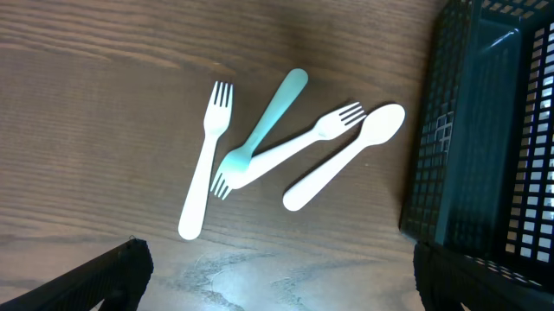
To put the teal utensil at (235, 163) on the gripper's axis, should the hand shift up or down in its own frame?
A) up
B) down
B) down
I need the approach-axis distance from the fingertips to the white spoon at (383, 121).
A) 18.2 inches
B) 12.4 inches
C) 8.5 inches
C) 8.5 inches
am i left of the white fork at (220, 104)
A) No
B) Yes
A) No
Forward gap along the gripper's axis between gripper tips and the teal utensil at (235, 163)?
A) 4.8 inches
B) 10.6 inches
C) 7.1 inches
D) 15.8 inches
C) 7.1 inches
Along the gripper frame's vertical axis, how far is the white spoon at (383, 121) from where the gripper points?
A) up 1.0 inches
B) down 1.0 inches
B) down 1.0 inches
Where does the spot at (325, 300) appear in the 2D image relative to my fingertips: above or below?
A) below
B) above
A) below
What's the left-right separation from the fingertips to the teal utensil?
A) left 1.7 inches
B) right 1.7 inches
A) left 1.7 inches
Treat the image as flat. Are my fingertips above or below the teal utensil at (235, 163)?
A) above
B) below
B) below
